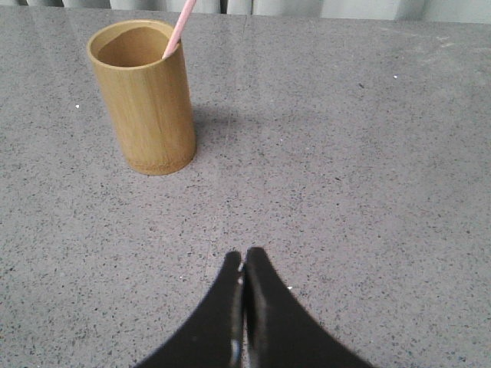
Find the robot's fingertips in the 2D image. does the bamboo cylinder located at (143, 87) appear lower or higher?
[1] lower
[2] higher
2

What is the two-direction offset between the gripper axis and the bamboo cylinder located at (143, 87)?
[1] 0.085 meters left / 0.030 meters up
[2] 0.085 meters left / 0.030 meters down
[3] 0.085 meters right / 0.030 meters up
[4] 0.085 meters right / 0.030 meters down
1

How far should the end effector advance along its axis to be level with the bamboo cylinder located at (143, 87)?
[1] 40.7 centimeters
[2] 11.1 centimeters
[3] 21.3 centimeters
3

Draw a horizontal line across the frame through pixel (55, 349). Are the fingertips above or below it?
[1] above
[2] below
1

